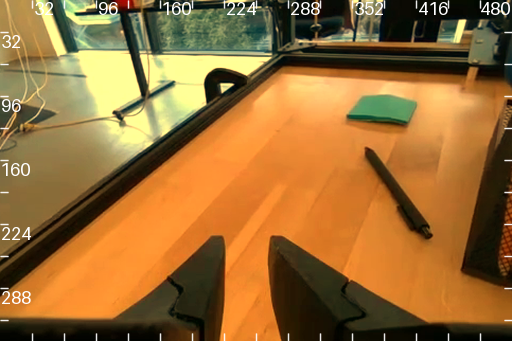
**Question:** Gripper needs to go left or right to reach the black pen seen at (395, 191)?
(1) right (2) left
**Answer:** 1

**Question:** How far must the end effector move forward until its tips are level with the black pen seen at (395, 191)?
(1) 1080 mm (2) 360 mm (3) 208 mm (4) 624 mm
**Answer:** 3

